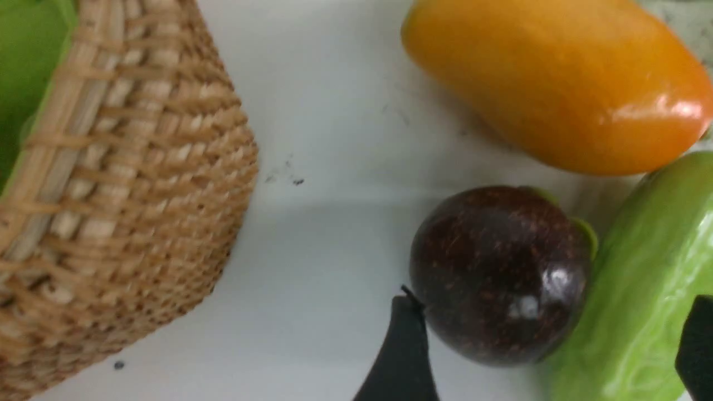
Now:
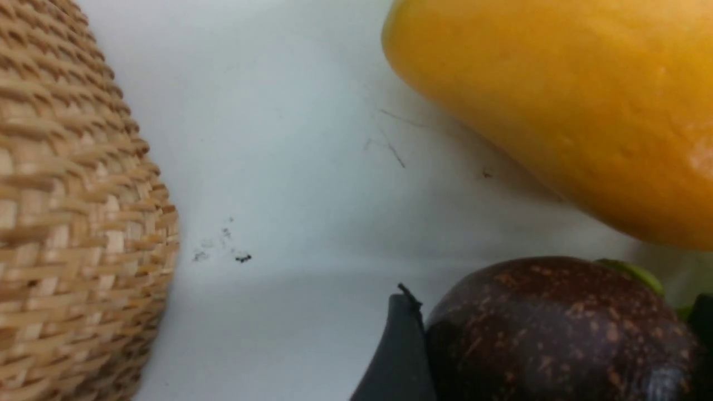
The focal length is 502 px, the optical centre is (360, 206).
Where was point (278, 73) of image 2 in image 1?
[324, 58]
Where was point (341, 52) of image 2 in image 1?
[368, 44]
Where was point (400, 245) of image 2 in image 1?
[404, 178]
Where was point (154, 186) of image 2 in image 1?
[244, 129]
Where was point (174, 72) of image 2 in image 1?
[253, 54]
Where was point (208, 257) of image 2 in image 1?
[275, 180]
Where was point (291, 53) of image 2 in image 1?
[333, 44]
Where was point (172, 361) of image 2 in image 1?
[252, 244]
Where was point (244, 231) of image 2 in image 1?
[300, 164]
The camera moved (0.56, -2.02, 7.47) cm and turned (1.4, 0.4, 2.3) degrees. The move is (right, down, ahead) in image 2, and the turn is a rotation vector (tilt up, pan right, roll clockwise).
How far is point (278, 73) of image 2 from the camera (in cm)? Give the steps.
Match in image 1: (324, 58)
Lens distortion: small
Without the rotation = (324, 58) rotated by (-1.4, -0.4, -2.3) degrees = (315, 73)
Parallax in x = 315 − 278 = 37 px
Pixels from centre = 315 − 360 = -45 px
Depth = (focal length × move right − pixels from centre × move ahead) ÷ parallax = (502 × 0.56 − (-45) × 7.47) ÷ 37 = (281.12 − (-336.15)) ÷ 37 = 617.27 ÷ 37 = 16.7 cm
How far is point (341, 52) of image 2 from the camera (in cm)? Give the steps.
Match in image 1: (368, 44)
Lens distortion: small
Without the rotation = (368, 44) rotated by (-1.4, -0.4, -2.3) degrees = (358, 57)
Parallax in x = 358 − 341 = 17 px
Pixels from centre = 358 − 360 = -2 px
Depth = (focal length × move right − pixels from centre × move ahead) ÷ parallax = (502 × 0.56 − (-2) × 7.47) ÷ 17 = (281.12 − (-14.94)) ÷ 17 = 296.06 ÷ 17 = 17.4 cm
